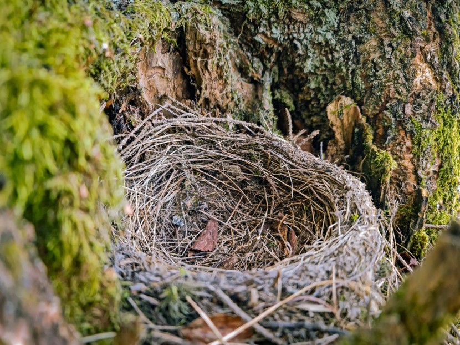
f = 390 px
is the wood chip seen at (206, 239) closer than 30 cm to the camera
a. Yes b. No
a
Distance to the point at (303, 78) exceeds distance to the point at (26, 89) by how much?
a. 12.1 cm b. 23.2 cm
a
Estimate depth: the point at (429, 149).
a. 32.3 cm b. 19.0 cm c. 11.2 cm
b
